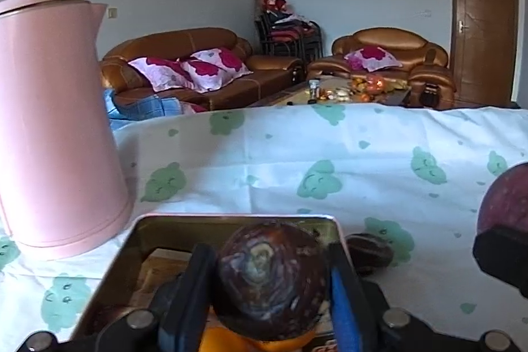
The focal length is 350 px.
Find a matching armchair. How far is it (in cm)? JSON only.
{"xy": [424, 59], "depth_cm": 337.9}
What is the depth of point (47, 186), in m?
0.251
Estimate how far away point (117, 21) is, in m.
2.562
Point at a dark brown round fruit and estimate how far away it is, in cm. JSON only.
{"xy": [270, 275], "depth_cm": 9.8}
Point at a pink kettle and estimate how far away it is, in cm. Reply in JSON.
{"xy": [25, 51], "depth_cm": 20.7}
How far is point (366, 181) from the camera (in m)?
0.380
